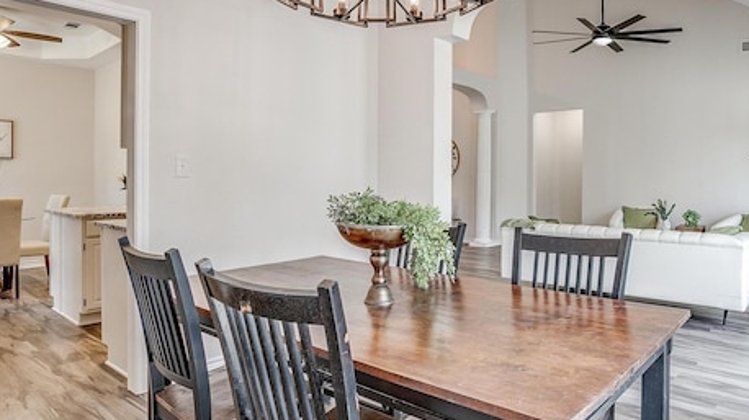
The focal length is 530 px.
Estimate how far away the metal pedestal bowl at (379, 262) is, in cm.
184.6
